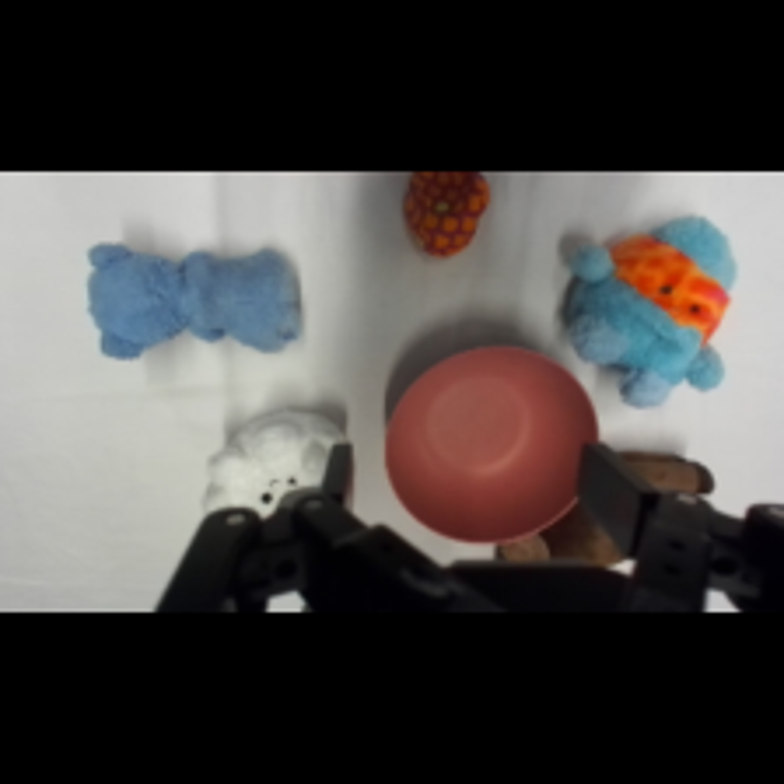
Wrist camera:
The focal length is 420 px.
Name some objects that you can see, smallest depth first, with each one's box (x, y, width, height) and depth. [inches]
1. blue plush toy: [88, 245, 213, 115]; 12.1 in
2. blue plush toy: [567, 217, 168, 193]; 12.5 in
3. white plush toy: [203, 410, 143, 108]; 13.7 in
4. brown plush toy: [497, 452, 217, 115]; 15.5 in
5. red bowl: [385, 346, 213, 196]; 16.2 in

